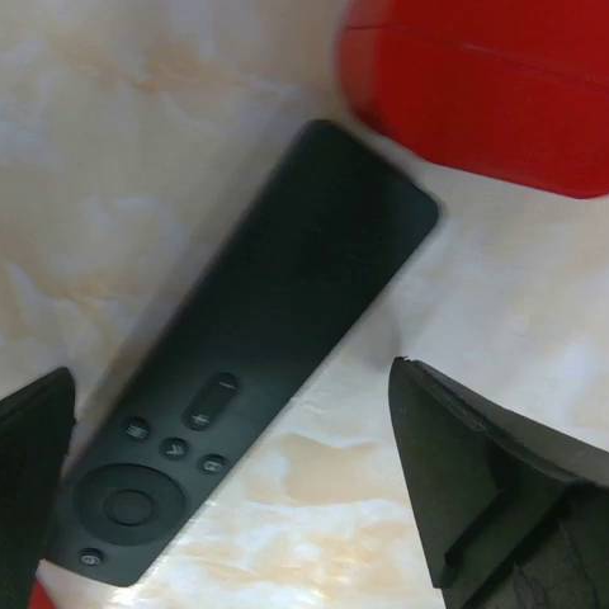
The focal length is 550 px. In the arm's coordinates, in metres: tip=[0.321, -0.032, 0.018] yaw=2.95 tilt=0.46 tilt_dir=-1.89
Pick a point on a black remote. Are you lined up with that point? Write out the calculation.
Black remote: pixel (339, 218)
Where the gripper would land: (238, 375)
Error right in the picture ≈ 0.022 m
Error up in the picture ≈ 0.046 m
Picture right, in the arm's axes = (cos(yaw), sin(yaw)) = (cos(2.95), sin(2.95)) = (-0.982, 0.190)
Picture up, in the arm's axes = (-sin(yaw), cos(yaw)) = (-0.190, -0.982)
Move = error right · picture right + error up · picture up = 0.022 · (-0.982, 0.190) + 0.046 · (-0.190, -0.982) = (-0.030, -0.041) m
Target = tip + move = (0.321, -0.032) + (-0.030, -0.041) = (0.291, -0.073) m
Length of the move = √((-0.030)² + (-0.041)²) = 0.051 m
Lined up (within 0.02 m)? 0.051 ≥ 0.02, so no
